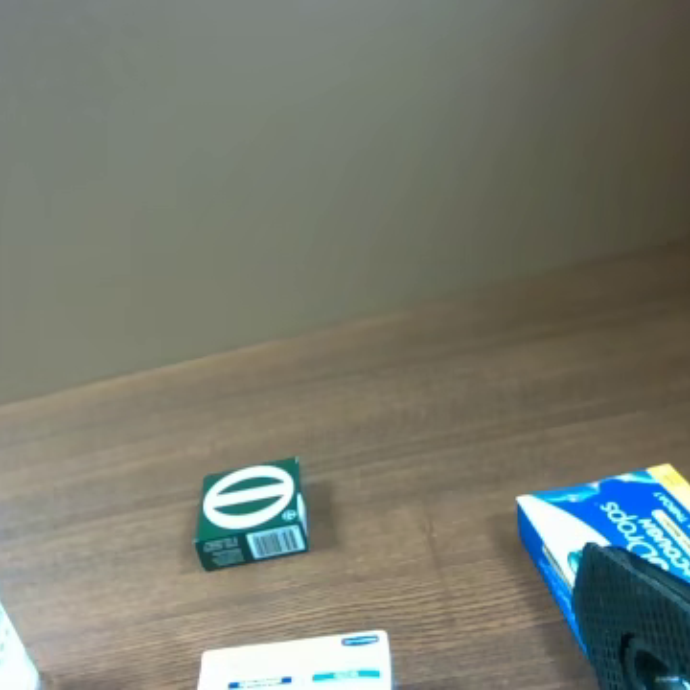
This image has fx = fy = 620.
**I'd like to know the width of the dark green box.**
6.5 cm

